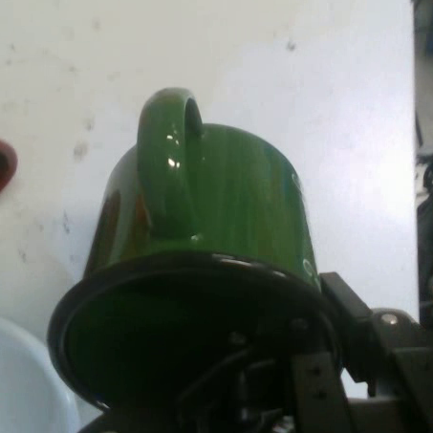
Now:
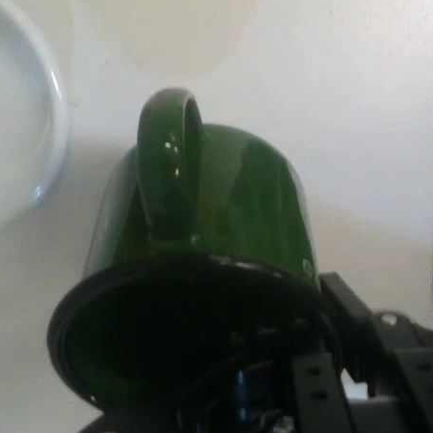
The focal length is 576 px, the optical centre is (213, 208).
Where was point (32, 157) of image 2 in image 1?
out of view
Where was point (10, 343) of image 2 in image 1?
out of view
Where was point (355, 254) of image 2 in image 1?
out of view
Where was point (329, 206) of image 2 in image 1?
out of view
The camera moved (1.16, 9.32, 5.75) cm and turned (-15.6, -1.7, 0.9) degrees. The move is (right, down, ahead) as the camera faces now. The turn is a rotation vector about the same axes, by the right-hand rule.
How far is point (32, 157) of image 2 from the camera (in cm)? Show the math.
Match in image 1: out of view, so can't triangulate
Depth ≈ 36.7 cm
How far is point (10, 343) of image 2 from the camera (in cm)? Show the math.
Match in image 1: out of view, so can't triangulate
Depth ≈ 39.8 cm
